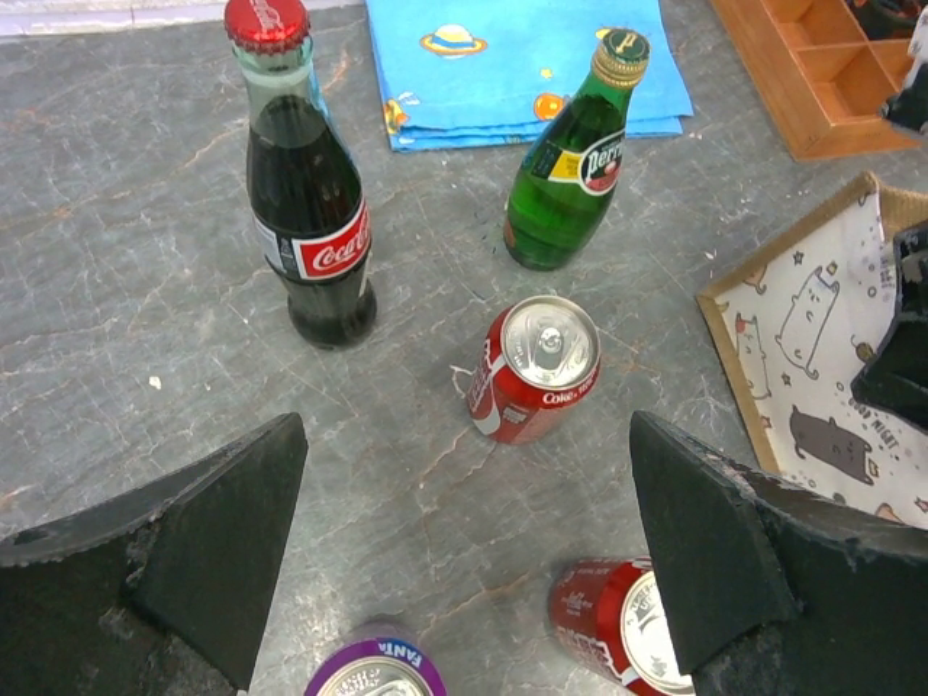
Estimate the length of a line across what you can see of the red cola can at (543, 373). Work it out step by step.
Physical size ≈ 6.0 cm
Opposite edges: (483, 354), (590, 389)
Apparent size = sqrt((590 - 483)^2 + (389 - 354)^2) = 113 px
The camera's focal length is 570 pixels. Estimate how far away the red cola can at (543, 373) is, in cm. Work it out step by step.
Depth = focal length * physical size / apparent size = 570 * 6.0 / 113 = 30.3 cm
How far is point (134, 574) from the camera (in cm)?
7.5
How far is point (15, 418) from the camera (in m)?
0.360
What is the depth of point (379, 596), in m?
0.349
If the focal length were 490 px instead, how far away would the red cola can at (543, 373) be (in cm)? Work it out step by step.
Depth = focal length * physical size / apparent size = 490 * 6.0 / 113 = 26.0 cm
